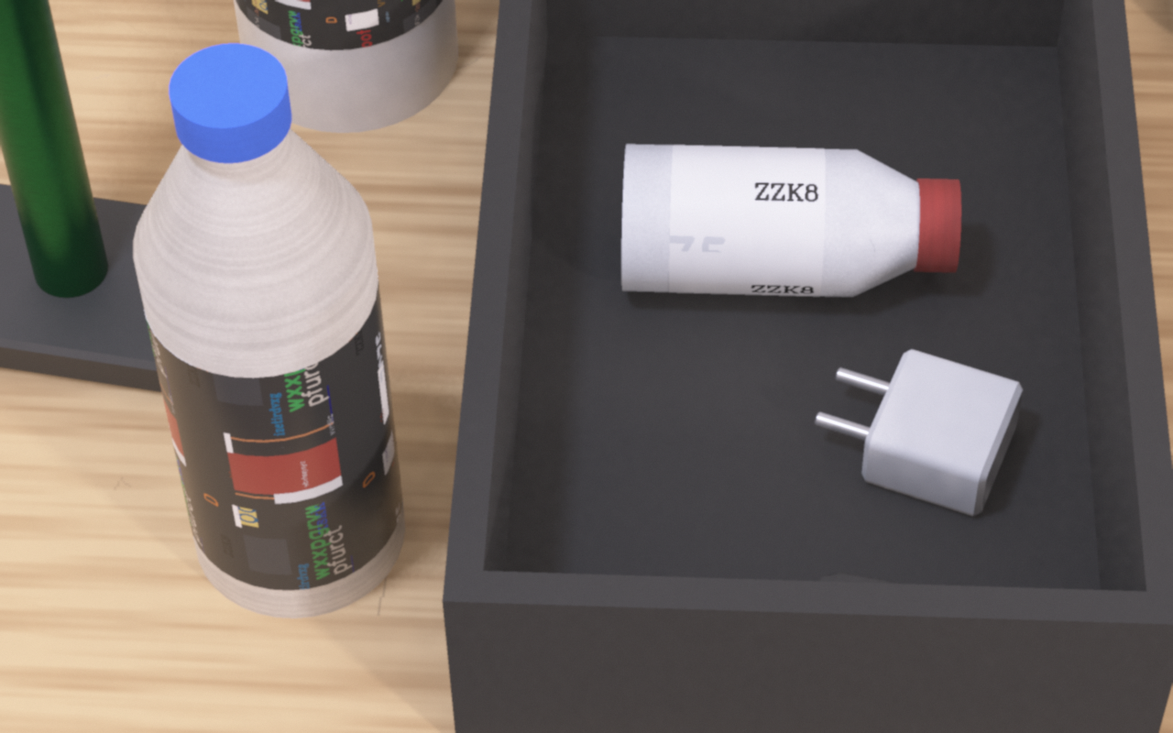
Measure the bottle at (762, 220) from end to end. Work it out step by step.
Actual size: about 10.7 cm
Edges: (622, 217), (960, 226)
Size in the image = sqrt((960 - 622)^2 + (226 - 217)^2) = 338 px
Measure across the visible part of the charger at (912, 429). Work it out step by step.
Actual size: about 4.4 cm
Edges: (893, 490), (936, 358)
Size in the image = sqrt((936 - 893)^2 + (490 - 358)^2) = 139 px
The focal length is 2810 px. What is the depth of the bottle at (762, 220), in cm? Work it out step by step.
Depth = focal length * actual size / size in the image = 2810 * 10.7 / 338 = 89.0 cm
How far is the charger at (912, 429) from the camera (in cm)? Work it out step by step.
Depth = focal length * actual size / size in the image = 2810 * 4.4 / 139 = 88.9 cm
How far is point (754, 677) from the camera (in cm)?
78.1
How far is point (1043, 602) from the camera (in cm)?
75.6
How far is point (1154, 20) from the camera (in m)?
1.00
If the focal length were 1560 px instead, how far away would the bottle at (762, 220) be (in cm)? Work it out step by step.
Depth = focal length * actual size / size in the image = 1560 * 10.7 / 338 = 49.4 cm
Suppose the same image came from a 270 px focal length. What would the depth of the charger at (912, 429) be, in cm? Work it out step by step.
Depth = focal length * actual size / size in the image = 270 * 4.4 / 139 = 8.5 cm
